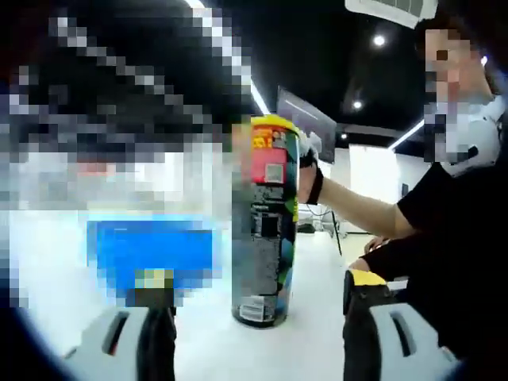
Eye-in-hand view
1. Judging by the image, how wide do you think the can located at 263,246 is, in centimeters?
5.8 cm wide.
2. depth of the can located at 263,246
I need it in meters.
The can located at 263,246 sits about 0.144 m away.
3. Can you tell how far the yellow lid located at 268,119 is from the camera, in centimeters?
Its depth is about 14.7 cm.
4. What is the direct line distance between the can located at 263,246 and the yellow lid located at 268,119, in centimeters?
Approximately 11.7 cm.
